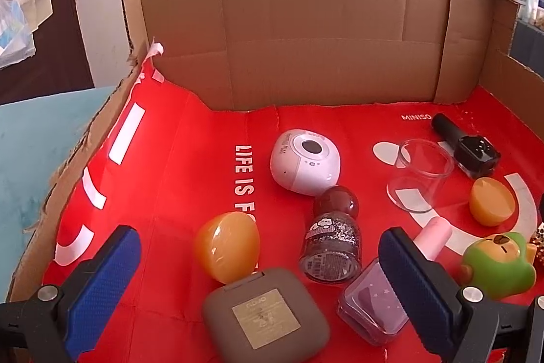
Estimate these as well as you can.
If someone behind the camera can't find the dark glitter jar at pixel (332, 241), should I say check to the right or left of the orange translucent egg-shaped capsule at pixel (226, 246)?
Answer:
Right.
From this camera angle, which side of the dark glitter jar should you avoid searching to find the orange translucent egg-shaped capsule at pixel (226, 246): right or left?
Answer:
Right.
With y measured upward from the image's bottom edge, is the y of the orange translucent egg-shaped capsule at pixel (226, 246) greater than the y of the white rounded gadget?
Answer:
No.
